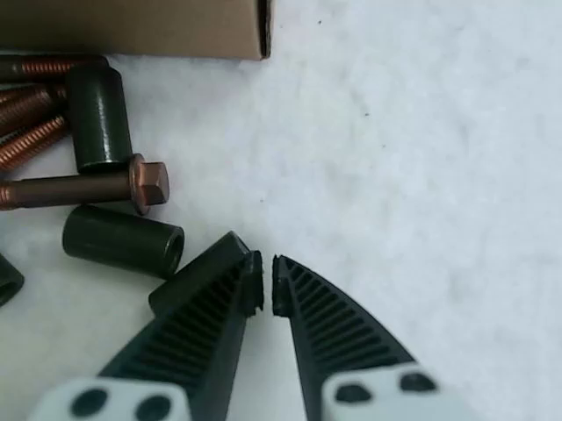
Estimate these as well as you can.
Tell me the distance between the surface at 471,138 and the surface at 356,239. Around 0.053 m.
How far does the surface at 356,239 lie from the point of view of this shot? Around 0.134 m.
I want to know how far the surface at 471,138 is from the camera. Around 0.136 m.
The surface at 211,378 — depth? Around 0.083 m.
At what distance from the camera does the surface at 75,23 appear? Around 0.123 m.
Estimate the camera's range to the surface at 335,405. Around 0.070 m.
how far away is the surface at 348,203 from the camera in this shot Around 0.135 m.
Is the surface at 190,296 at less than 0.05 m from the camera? Nope.
